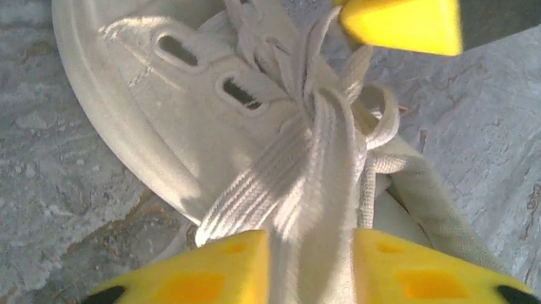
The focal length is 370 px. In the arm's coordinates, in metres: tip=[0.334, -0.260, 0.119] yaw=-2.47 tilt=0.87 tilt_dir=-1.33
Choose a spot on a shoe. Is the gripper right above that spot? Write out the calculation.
Shoe: at (219, 103)
Going straight down, the gripper lands at: (218, 243)
Gap right in the picture ≈ -0.016 m
Gap up in the picture ≈ 0.051 m
Picture right, in the arm's axes = (cos(yaw), sin(yaw)) = (cos(-2.47), sin(-2.47)) = (-0.783, -0.622)
Picture up, in the arm's axes = (-sin(yaw), cos(yaw)) = (0.622, -0.783)
Move = gap right × picture right + gap up × picture up = -0.016 × (-0.783, -0.622) + 0.051 × (0.622, -0.783) = (0.044, -0.030) m
Target = tip + move = (0.334, -0.260) + (0.044, -0.030) = (0.378, -0.290) m
Length of the move = √(0.044² + (-0.030)²) = 0.053 m
Lined up (within 0.02 m)? 0.053 ≥ 0.02, so no
